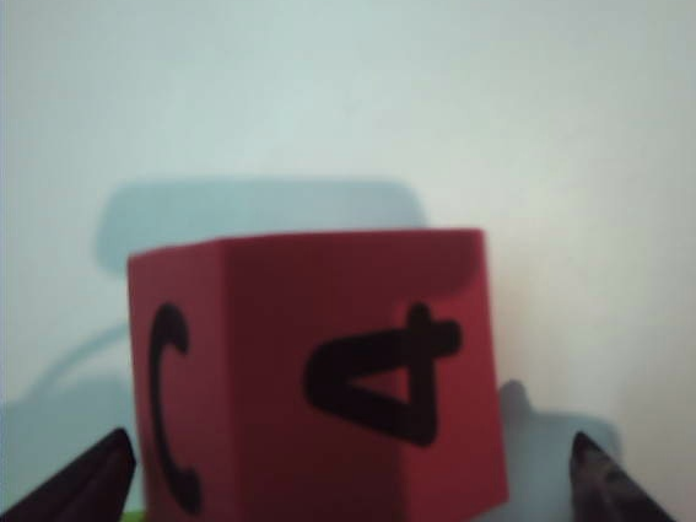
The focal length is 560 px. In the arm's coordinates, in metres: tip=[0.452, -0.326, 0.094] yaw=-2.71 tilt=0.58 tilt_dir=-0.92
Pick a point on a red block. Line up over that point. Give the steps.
Red block: pixel (313, 369)
Spot straight below the gripper: (347, 452)
Gap right in the image: about -0.001 m
Gap up in the image: about 0.017 m
Image right, in the arm's axes = (cos(yaw), sin(yaw)) = (cos(-2.71), sin(-2.71)) = (-0.908, -0.418)
Image up, in the arm's axes = (-sin(yaw), cos(yaw)) = (0.418, -0.908)
Move = gap right * image right + gap up * image up = -0.001 * (-0.908, -0.418) + 0.017 * (0.418, -0.908) = (0.008, -0.015) m
Target = tip + move = (0.452, -0.326) + (0.008, -0.015) = (0.460, -0.341) m
Distance to move = sqrt(0.008^2 + (-0.015)^2) = 0.017 m
Lined up before the move (within 0.02 m)? 0.017 < 0.02, so yes
